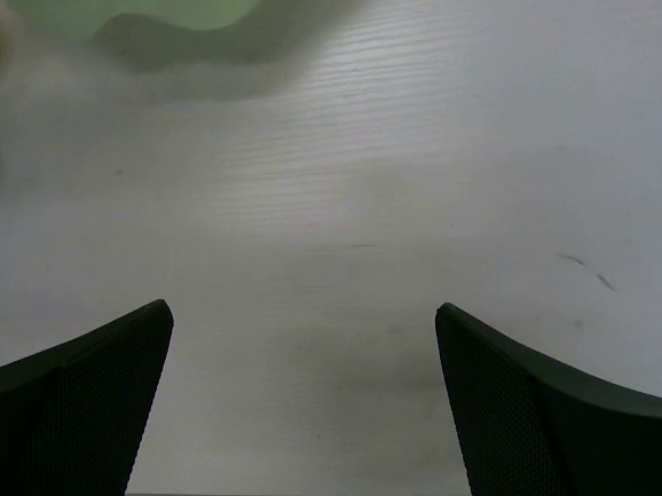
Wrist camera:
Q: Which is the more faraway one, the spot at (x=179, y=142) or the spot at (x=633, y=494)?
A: the spot at (x=179, y=142)
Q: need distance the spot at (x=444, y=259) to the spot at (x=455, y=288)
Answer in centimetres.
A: 1.7 centimeters
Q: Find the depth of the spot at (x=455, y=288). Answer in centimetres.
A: 24.2 centimeters
